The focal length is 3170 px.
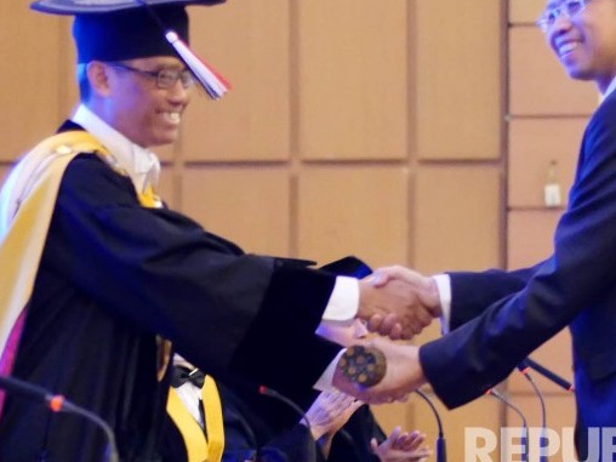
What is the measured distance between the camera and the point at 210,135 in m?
16.2

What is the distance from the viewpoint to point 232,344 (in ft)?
22.6

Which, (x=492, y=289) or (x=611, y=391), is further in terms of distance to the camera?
(x=492, y=289)

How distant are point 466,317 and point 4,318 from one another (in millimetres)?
1565

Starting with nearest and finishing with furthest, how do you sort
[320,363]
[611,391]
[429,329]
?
1. [611,391]
2. [320,363]
3. [429,329]

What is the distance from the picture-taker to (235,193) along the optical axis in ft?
53.2

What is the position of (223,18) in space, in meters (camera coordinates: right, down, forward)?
(-0.43, -1.08, 16.16)

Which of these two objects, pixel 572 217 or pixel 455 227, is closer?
pixel 572 217

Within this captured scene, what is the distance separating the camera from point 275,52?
53.0ft

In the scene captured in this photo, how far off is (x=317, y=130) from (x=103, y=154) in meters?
9.08

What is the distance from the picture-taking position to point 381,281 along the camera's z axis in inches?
310

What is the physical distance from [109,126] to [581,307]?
1525 mm

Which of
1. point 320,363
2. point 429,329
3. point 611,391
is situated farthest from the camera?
point 429,329

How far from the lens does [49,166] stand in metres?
6.98

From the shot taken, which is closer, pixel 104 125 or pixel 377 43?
pixel 104 125

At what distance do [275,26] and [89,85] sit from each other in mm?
8720

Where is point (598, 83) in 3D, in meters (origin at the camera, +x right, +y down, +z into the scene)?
(0.63, -0.32, 6.84)

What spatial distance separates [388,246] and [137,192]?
8.89 metres

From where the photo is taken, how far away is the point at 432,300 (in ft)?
25.8

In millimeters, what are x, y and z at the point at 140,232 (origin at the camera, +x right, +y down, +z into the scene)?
(-360, 3, 6800)

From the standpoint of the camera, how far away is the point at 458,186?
15977 mm

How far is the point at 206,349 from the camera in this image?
6842 millimetres

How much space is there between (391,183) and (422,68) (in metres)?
0.60
